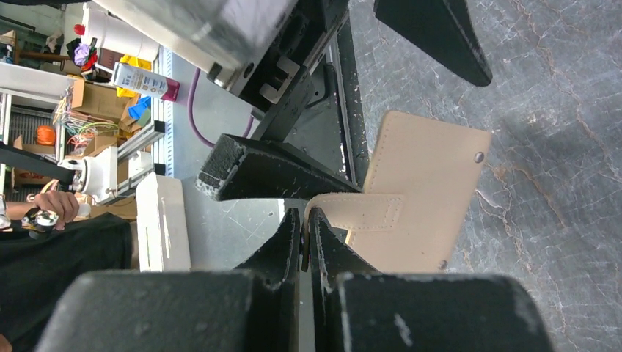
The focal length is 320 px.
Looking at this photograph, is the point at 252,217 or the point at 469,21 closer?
the point at 469,21

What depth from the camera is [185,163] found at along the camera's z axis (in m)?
0.687

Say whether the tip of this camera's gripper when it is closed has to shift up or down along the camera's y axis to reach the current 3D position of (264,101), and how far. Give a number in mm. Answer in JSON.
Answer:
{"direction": "up", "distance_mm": 54}

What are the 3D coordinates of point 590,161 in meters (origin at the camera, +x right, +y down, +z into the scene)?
(0.226, -0.013, 0.253)

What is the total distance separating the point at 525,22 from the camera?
0.954 ft

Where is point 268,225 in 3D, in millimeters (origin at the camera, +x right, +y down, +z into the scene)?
(-63, 75, 495)

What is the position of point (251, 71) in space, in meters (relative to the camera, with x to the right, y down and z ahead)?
(-0.020, -0.037, 0.110)

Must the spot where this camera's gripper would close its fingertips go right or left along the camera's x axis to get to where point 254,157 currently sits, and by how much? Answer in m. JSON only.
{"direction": "left", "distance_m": 0.017}

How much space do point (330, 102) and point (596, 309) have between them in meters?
0.343

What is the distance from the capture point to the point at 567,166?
0.262 meters

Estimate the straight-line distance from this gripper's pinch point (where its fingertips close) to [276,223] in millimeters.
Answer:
341

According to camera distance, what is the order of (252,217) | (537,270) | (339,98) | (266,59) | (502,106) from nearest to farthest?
1. (266,59)
2. (537,270)
3. (502,106)
4. (339,98)
5. (252,217)

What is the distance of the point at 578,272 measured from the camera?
25.2 centimetres

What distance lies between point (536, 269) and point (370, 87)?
259mm

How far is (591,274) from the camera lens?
0.247m

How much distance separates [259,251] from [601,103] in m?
0.306

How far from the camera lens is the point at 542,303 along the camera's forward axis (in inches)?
10.45

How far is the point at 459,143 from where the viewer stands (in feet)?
0.588

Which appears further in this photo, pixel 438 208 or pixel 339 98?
pixel 339 98

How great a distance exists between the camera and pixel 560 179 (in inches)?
10.42

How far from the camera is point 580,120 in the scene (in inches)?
10.21

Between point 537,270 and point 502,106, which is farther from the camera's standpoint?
point 502,106

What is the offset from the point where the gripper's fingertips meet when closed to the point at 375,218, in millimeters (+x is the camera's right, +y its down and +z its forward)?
(36, 5, 19)

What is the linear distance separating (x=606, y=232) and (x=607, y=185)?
0.037m

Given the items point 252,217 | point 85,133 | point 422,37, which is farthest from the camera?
point 85,133

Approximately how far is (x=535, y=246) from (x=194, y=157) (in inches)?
23.48

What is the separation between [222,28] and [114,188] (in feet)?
3.144
